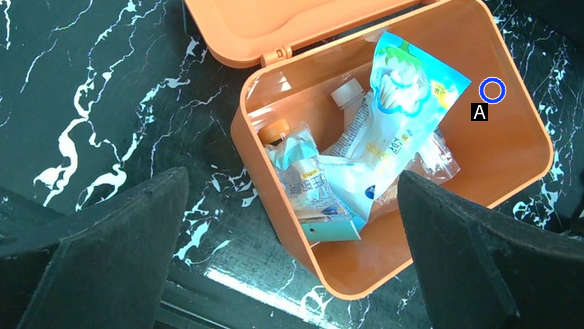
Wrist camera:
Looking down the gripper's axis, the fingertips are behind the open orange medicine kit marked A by 0.143 metres.
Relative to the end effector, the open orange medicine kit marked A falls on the right.
